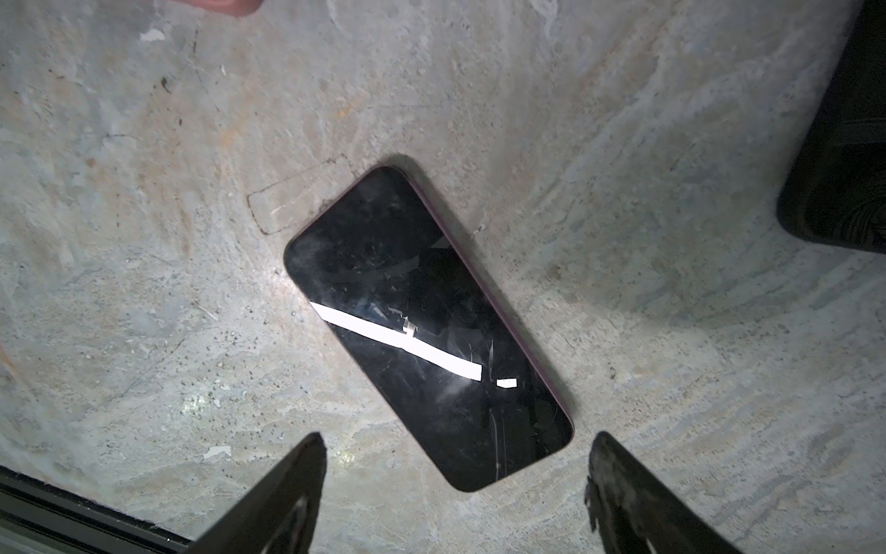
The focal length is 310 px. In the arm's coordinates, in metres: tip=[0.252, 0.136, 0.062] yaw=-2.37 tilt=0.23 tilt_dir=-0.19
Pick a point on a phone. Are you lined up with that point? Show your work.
Phone: at (428, 326)
Going straight down, the gripper lands at: (467, 356)
Gap right in the picture ≈ -0.018 m
Gap up in the picture ≈ 0.013 m
Picture right, in the arm's axes = (cos(yaw), sin(yaw)) = (cos(-2.37), sin(-2.37)) = (-0.717, -0.697)
Picture up, in the arm's axes = (-sin(yaw), cos(yaw)) = (0.697, -0.717)
Move = gap right × picture right + gap up × picture up = -0.018 × (-0.717, -0.697) + 0.013 × (0.697, -0.717) = (0.022, 0.003) m
New position = tip + move = (0.252, 0.136) + (0.022, 0.003) = (0.274, 0.139) m
Length of the move = √(0.022² + 0.003²) = 0.022 m
Lined up (within 0.02 m)? 0.022 ≥ 0.02, so no
